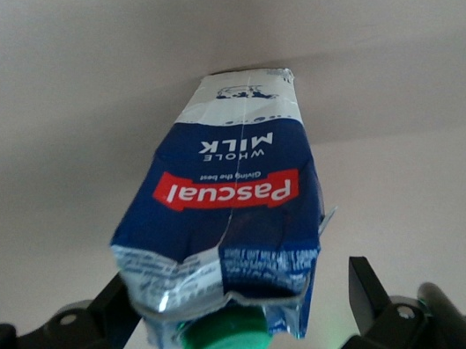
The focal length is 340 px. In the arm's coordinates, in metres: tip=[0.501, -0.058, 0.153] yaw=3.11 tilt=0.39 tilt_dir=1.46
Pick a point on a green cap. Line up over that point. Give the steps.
Green cap: pixel (234, 327)
Spot straight below the gripper: (262, 119)
Error right in the image: about 0.000 m
Error up in the image: about 0.025 m, ignoring height (the point only appears below the landing spot because of the viewpoint)
Image right, in the arm's axes = (cos(yaw), sin(yaw)) = (cos(3.11), sin(3.11)) = (-1.000, 0.032)
Image up, in the arm's axes = (-sin(yaw), cos(yaw)) = (-0.032, -1.000)
Move = error right * image right + error up * image up = 0.000 * (-1.000, 0.032) + 0.025 * (-0.032, -1.000) = (-0.001, -0.025) m
Goal = tip + move = (0.501, -0.058) + (-0.001, -0.025) = (0.500, -0.083) m
Length of the move = sqrt((-0.001)^2 + (-0.025)^2) = 0.025 m
Lined up before the move (within 0.02 m)? 0.025 >= 0.02, so no
